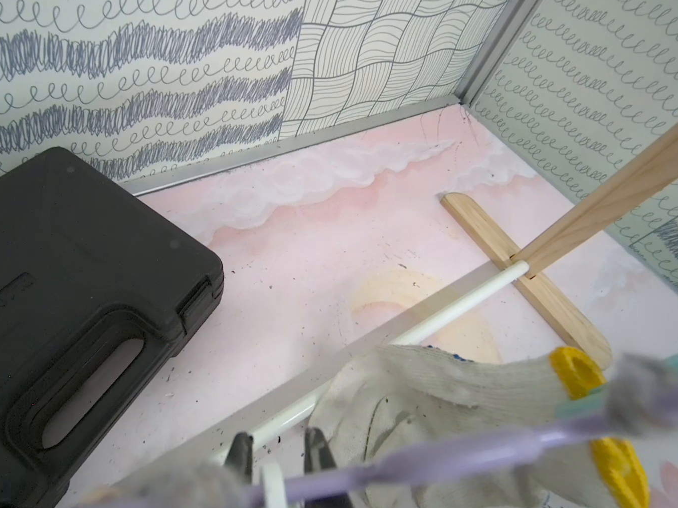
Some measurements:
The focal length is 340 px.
Work out how far the spot at 313,19 is from the spot at 362,102. I need it in centimeters. Return JSON.
=> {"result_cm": 16.9}
By how much does the camera's distance to the spot at 644,307 exceed its distance to the spot at 94,104? I need it in centimeters. Return JSON.
=> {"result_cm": 19.3}
Which is closer to where the photo was taken from, the spot at 362,102 or the spot at 259,77? Return JSON.
=> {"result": "spot at 259,77"}
Is the separation between the spot at 313,19 and the camera under 69 cm? Return JSON.
=> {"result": true}
In this picture, how far from the camera is the spot at 36,37? I need it in centimeters. Return JSON.
=> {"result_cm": 21.2}
